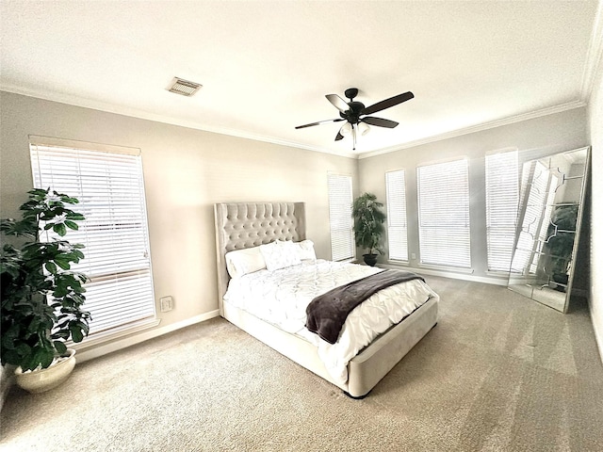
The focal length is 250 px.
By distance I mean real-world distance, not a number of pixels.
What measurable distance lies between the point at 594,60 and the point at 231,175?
13.6ft

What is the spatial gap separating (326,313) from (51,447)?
2075 millimetres

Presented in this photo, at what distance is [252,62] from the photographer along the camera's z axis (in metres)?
2.12

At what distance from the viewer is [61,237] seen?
2547mm

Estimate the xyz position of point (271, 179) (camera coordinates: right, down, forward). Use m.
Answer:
(-0.52, -0.82, 4.34)

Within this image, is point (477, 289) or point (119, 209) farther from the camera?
point (477, 289)

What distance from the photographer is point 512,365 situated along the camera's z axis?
2.20m

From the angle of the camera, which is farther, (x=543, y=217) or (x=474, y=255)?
(x=474, y=255)

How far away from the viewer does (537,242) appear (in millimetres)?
3650

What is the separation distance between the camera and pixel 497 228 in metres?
4.21

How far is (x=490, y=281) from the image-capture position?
14.3 ft

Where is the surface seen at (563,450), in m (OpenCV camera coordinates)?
(1.53, 1.31, 1.43)

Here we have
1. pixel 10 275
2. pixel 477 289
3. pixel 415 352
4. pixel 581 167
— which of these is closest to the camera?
pixel 10 275

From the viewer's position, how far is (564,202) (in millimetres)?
3275

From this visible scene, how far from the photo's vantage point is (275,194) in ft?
14.4

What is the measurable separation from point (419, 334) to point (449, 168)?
11.1ft

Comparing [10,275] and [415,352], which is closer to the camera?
[10,275]

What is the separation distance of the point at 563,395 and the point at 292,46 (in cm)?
334

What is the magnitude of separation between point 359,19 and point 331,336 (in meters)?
2.32

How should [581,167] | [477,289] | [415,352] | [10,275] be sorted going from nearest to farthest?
1. [10,275]
2. [415,352]
3. [581,167]
4. [477,289]

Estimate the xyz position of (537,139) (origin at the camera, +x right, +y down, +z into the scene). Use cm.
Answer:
(359, -131, 375)

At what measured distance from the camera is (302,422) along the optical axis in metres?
1.74

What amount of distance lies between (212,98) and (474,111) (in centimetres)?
355
